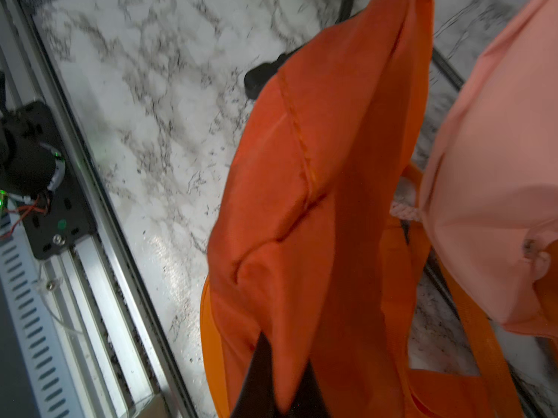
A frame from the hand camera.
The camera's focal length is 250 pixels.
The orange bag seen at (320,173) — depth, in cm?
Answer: 7.5
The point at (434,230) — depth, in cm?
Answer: 23.3
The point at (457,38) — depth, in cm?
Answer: 37.5
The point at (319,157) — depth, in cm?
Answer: 7.5
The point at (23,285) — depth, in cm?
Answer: 30.1
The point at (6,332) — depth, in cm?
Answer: 29.2
